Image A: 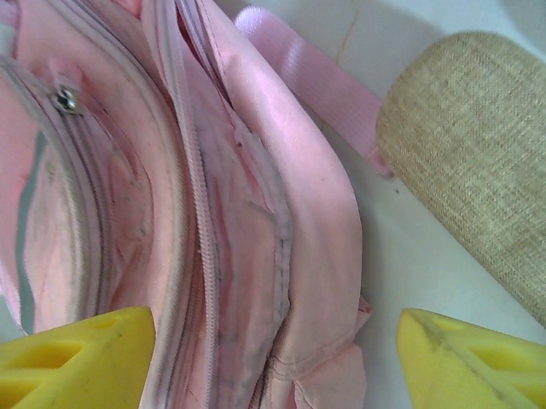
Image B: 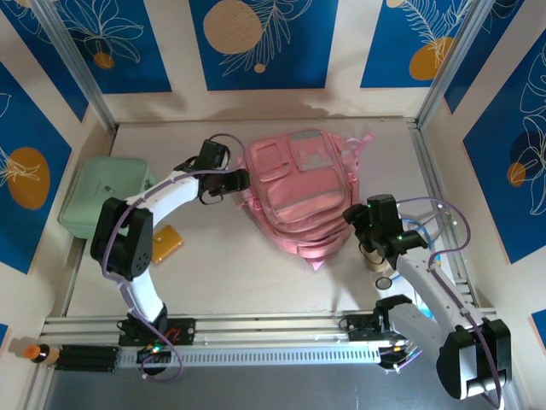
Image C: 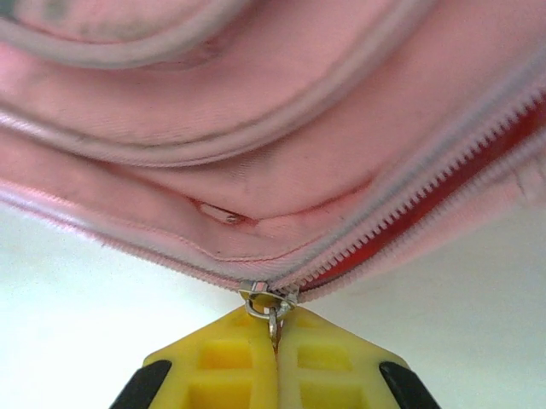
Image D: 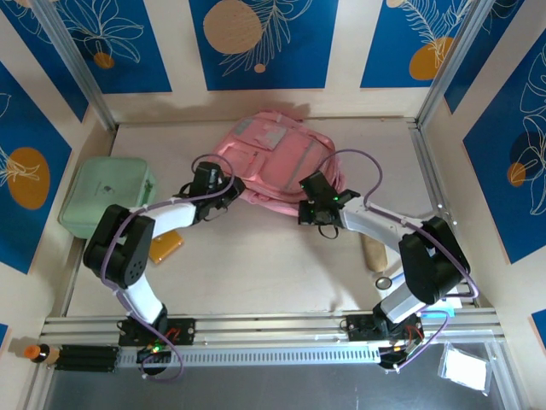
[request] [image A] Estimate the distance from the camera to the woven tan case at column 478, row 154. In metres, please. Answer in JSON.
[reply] {"estimate_m": 0.111}
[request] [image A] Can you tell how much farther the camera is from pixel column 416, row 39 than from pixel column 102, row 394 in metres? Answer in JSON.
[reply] {"estimate_m": 0.079}
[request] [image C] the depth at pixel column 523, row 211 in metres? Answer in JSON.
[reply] {"estimate_m": 0.132}
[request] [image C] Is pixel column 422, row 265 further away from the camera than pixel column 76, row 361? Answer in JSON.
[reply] {"estimate": false}
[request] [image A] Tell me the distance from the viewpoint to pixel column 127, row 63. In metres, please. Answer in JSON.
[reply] {"estimate_m": 0.137}
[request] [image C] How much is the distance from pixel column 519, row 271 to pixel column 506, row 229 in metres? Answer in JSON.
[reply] {"estimate_m": 0.018}
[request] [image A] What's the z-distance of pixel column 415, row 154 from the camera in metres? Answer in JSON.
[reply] {"estimate_m": 0.127}
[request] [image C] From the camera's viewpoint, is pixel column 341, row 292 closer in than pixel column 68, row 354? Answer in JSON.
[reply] {"estimate": true}
